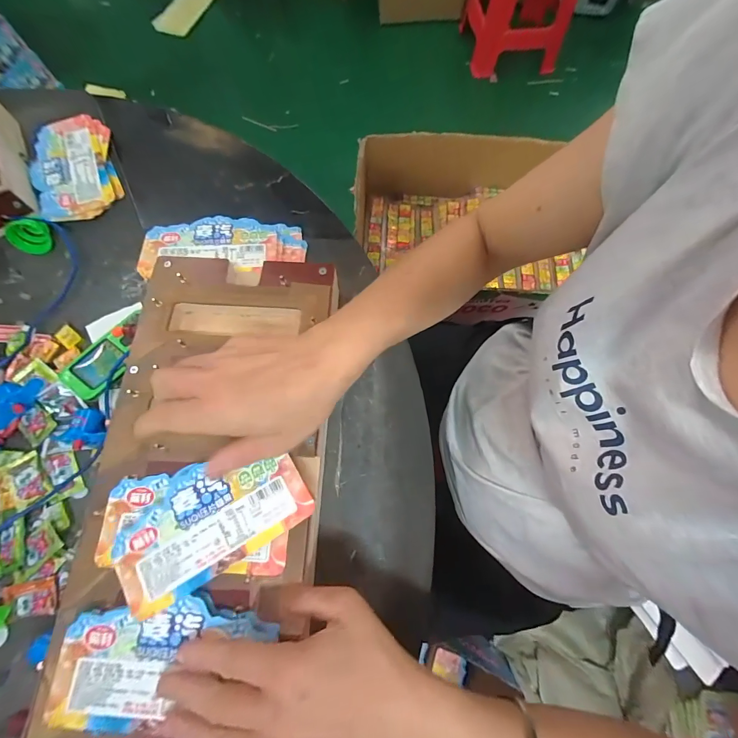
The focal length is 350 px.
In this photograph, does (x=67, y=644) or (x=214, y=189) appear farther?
(x=214, y=189)

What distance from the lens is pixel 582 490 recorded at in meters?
0.23

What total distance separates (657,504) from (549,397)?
9.5cm

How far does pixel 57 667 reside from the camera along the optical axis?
24.7 cm

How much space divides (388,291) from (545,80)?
202.6cm

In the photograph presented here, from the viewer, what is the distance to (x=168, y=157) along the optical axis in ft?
1.55

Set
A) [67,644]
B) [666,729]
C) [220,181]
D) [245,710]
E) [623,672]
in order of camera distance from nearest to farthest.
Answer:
[245,710]
[67,644]
[220,181]
[666,729]
[623,672]

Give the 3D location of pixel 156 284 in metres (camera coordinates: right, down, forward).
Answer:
(-0.207, -0.082, 0.345)

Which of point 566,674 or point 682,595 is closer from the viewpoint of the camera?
point 682,595

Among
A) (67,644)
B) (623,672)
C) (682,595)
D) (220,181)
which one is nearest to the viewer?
(682,595)

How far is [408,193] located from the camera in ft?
2.76

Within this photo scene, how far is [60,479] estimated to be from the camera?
0.34 m

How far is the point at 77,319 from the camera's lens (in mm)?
392

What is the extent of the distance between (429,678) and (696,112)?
35.0 cm

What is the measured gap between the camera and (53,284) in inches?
16.30

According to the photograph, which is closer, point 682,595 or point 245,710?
point 682,595

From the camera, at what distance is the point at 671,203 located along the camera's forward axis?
19.4 cm

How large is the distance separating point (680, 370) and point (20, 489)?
0.53 meters

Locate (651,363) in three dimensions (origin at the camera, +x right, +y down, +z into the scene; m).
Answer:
(0.167, -0.003, 0.209)

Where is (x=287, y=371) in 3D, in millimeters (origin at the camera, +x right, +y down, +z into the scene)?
(-55, 2, 239)

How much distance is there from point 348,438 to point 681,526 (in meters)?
0.25

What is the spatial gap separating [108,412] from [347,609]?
30.0 cm

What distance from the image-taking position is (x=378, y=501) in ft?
1.13
